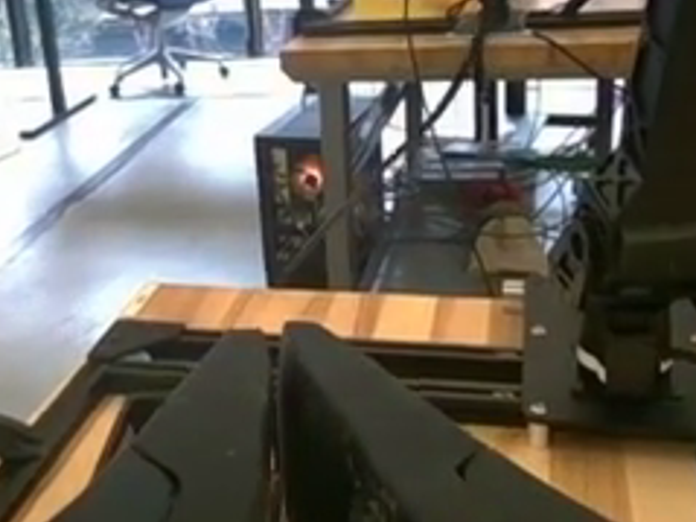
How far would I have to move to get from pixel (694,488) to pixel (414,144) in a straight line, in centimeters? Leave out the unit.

246.6

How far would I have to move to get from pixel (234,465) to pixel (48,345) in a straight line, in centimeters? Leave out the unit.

261.0

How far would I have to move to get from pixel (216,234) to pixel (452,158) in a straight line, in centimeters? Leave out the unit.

82.7

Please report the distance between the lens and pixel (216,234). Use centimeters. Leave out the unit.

321.8

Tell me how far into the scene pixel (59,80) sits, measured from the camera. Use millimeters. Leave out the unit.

4819

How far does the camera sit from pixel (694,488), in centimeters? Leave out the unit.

59.2

